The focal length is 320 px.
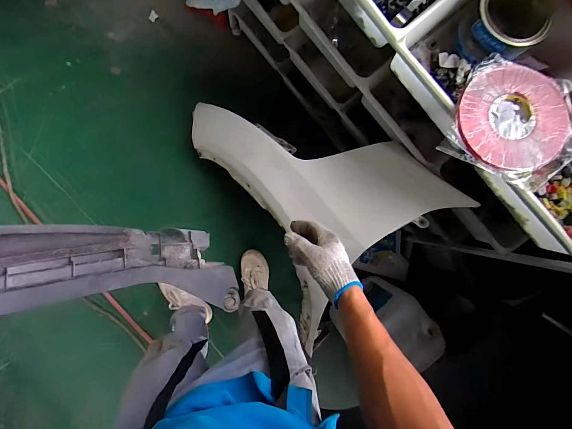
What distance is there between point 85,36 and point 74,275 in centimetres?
123.7

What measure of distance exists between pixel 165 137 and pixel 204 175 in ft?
0.726

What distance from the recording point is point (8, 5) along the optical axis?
3.851 ft

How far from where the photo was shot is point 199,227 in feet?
4.330

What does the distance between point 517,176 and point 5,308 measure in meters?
0.726

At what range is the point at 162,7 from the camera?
120.6 centimetres

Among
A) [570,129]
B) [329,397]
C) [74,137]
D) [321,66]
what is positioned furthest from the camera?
[74,137]

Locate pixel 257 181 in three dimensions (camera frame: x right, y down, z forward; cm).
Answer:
(-9.2, -10.6, 100.2)

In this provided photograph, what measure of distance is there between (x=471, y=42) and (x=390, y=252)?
80.5 centimetres

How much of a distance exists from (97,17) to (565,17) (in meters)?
1.411

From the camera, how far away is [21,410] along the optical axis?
4.062ft

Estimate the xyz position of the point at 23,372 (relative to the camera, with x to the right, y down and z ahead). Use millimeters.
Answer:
(-1030, 617, 1240)

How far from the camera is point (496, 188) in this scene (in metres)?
0.636

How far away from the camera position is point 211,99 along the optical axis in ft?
4.503

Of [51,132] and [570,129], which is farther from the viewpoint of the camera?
[51,132]

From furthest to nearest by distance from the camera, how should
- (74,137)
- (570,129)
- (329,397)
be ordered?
1. (74,137)
2. (329,397)
3. (570,129)

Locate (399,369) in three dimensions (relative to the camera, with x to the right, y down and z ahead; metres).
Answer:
(0.138, 0.189, 0.407)

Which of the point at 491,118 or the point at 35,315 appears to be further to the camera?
the point at 35,315

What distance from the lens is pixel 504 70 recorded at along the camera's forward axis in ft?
1.837

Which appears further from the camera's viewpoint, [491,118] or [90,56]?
[90,56]

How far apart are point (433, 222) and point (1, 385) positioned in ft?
5.545

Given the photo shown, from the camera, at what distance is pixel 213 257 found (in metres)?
1.310

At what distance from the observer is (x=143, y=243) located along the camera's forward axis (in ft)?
1.518
